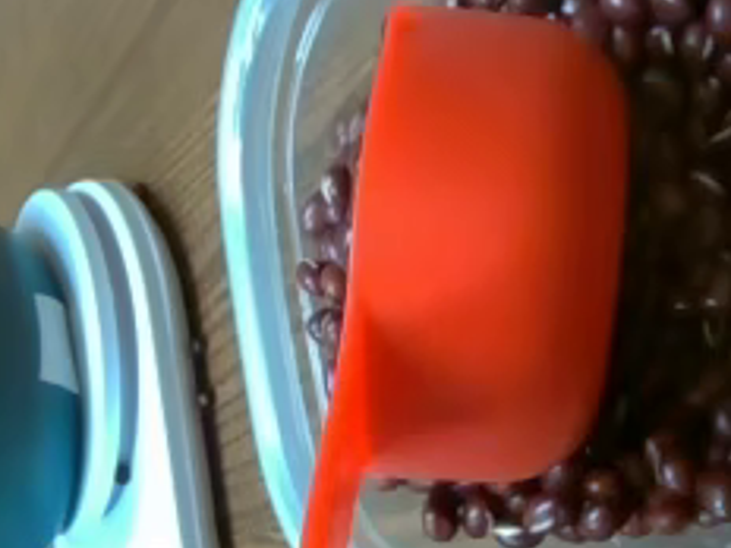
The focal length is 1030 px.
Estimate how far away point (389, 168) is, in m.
0.11
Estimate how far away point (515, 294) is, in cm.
11.3
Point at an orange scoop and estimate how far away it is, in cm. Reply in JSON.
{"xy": [489, 187], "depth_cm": 11.3}
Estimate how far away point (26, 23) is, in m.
0.58
